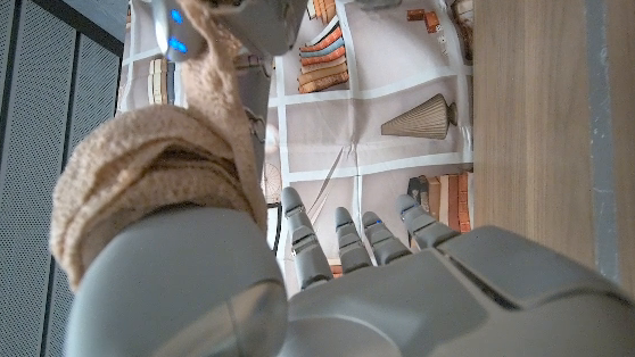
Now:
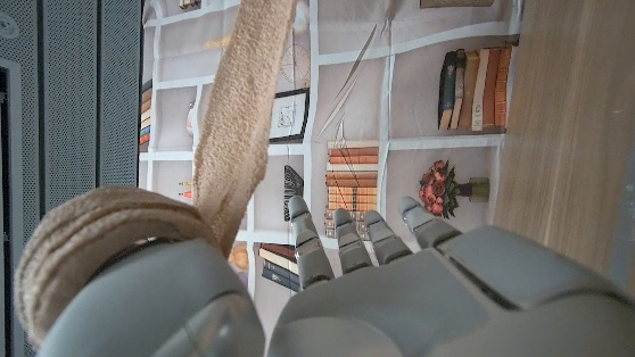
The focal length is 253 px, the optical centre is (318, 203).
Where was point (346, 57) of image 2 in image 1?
[316, 175]
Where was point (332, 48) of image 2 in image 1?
[302, 167]
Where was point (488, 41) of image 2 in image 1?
[446, 169]
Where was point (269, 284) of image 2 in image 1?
out of view
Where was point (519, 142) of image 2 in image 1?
hidden
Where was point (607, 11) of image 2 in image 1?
[549, 205]
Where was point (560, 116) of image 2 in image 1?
hidden
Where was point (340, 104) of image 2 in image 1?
[313, 220]
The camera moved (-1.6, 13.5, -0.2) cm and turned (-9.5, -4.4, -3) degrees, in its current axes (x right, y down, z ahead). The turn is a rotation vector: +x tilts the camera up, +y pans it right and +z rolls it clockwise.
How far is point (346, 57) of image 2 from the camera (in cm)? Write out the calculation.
Match in image 1: (316, 175)
Lens distortion: small, but non-square pixels can throw off triangulation
Estimated depth: about 52.0 cm
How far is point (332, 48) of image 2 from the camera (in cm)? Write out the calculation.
Match in image 1: (302, 167)
Lens distortion: small, but non-square pixels can throw off triangulation
Estimated depth: about 52.4 cm
